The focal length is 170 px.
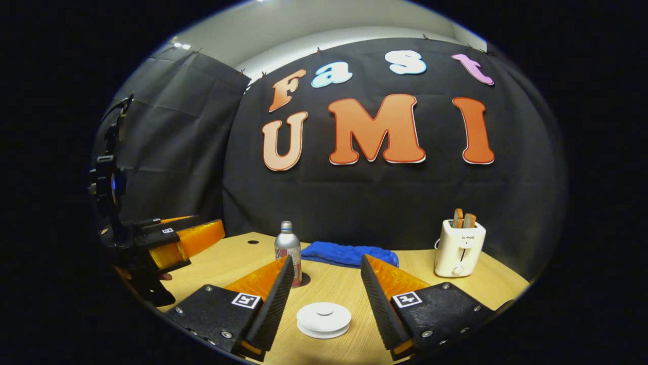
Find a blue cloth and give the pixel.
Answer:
[349,253]

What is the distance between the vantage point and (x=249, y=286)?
90 mm

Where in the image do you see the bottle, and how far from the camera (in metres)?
(288, 249), 0.338 metres

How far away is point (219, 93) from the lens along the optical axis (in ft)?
3.020

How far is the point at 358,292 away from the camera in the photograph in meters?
0.329

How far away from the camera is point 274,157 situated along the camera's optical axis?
2.757 feet

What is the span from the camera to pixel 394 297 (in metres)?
0.068

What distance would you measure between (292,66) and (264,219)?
4.246 feet

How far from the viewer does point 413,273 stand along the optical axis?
0.381 meters

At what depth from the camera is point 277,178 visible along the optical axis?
821mm

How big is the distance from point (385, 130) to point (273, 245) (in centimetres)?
76.1

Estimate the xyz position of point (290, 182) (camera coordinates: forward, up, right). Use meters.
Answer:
(0.784, 0.022, -0.171)

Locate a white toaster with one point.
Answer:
(459, 247)

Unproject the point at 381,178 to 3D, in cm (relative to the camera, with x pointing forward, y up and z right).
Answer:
(58.8, 3.6, 21.5)

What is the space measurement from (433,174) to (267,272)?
589 millimetres

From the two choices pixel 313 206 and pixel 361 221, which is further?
pixel 313 206

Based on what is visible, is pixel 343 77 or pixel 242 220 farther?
pixel 242 220

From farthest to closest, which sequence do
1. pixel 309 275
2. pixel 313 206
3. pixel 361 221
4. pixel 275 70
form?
pixel 275 70
pixel 313 206
pixel 361 221
pixel 309 275

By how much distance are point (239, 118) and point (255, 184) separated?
2.319 feet

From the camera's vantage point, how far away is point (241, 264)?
483 mm

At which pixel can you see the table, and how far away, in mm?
(344, 289), 353 mm
